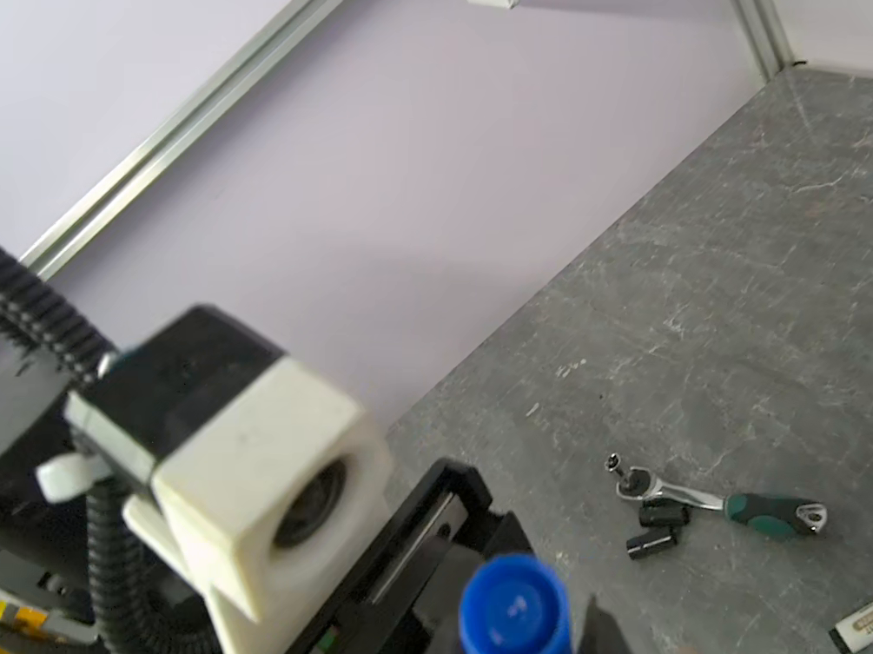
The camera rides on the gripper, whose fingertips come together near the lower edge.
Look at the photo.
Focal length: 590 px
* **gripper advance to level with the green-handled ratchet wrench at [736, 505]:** 231 millimeters.
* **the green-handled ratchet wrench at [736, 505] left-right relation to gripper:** Right.
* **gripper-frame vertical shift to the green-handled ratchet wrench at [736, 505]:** Down by 192 millimeters.
